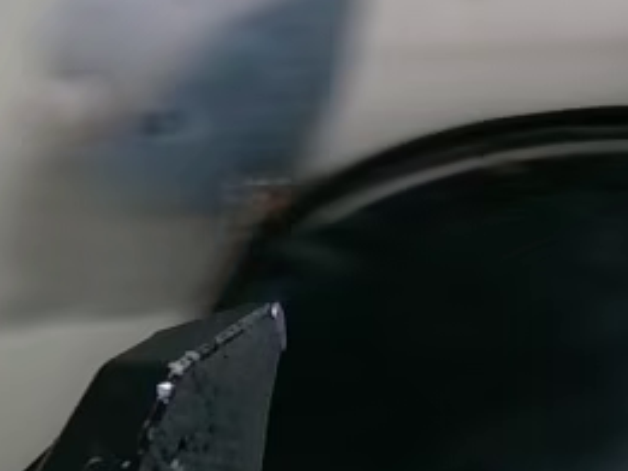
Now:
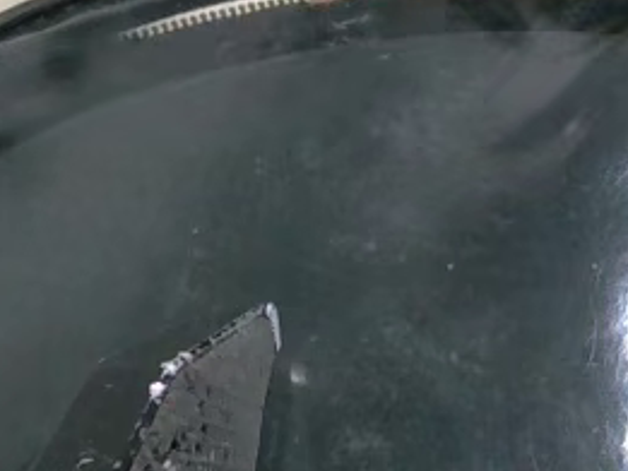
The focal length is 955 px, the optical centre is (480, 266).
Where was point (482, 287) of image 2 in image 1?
out of view
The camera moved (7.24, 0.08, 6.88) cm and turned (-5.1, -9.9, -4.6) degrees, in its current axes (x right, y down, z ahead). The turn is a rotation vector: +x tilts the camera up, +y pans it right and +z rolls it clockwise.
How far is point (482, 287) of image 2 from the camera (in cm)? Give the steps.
Same point in image 1: out of view, so can't triangulate
Depth by eye ≈ 11.3 cm
